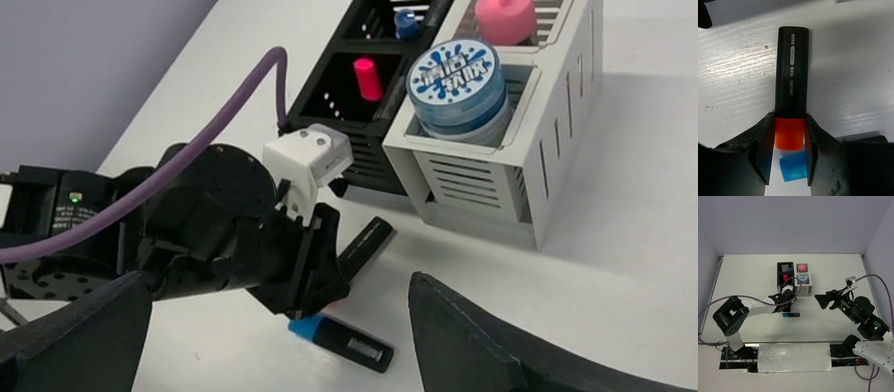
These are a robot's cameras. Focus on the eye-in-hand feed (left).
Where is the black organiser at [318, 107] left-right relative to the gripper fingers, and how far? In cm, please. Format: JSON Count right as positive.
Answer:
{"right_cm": 2.4}
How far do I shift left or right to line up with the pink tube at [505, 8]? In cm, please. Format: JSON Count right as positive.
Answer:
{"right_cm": 15.9}
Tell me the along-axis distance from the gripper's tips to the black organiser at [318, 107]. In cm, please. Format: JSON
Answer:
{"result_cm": 30.5}
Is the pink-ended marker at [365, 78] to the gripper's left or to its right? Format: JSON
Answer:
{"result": "right"}
